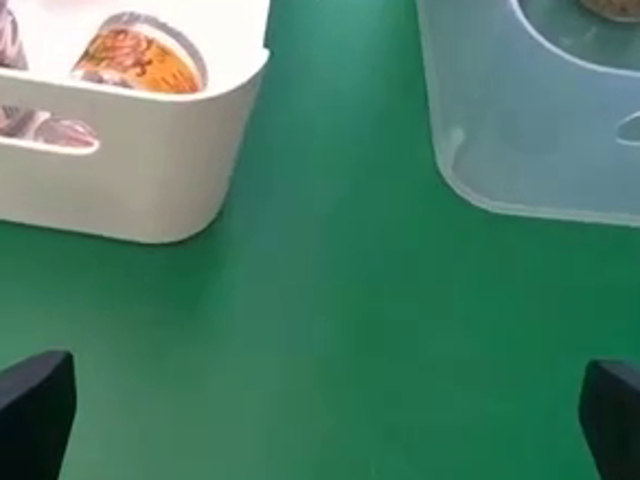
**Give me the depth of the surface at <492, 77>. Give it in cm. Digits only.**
22.4

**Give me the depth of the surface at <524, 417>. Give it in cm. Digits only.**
23.4

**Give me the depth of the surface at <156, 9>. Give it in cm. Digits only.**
28.6

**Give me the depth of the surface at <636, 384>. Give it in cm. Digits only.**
9.6

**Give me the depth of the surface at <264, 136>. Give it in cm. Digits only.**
27.0

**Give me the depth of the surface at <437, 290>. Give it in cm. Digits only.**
25.1

